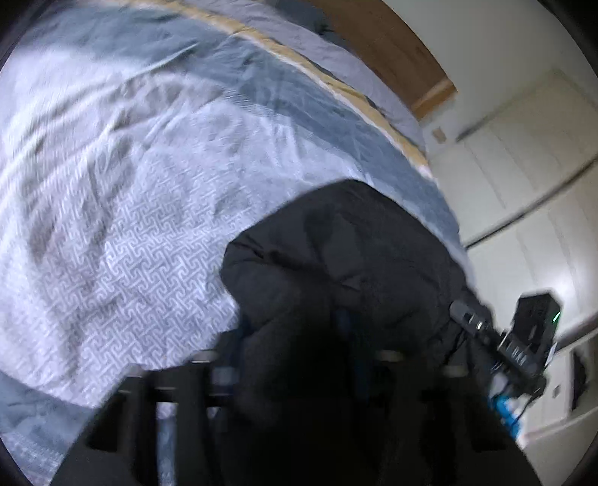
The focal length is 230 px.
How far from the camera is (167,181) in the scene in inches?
5.24

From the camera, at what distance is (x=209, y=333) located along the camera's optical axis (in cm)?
11.3

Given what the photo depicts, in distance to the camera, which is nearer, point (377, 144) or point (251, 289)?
point (251, 289)

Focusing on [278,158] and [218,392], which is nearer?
[218,392]

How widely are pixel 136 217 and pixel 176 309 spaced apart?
5.8 cm

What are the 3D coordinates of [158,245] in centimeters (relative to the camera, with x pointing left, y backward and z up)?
(7.9, -11.3, -0.1)

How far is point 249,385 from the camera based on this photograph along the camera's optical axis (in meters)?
0.076

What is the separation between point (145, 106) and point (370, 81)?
906 millimetres

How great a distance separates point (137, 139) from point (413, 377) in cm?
20.9

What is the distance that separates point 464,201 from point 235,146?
1.606m

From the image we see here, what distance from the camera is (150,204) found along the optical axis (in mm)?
119

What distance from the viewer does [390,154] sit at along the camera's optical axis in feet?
1.793

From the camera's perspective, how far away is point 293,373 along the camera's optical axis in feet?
0.281

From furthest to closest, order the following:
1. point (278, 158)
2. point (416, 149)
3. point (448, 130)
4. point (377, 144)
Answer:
1. point (448, 130)
2. point (416, 149)
3. point (377, 144)
4. point (278, 158)

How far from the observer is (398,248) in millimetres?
156

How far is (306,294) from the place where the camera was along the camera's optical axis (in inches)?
4.81

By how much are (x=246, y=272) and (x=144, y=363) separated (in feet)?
0.247

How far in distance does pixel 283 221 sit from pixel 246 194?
0.049m

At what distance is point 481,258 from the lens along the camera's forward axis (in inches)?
43.61

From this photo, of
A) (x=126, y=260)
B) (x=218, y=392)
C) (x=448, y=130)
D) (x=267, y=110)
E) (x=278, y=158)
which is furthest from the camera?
(x=448, y=130)

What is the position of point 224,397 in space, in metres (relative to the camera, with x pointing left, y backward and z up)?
(0.027, -0.066, -0.055)

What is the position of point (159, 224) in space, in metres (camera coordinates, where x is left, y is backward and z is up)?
(0.082, -0.119, 0.011)
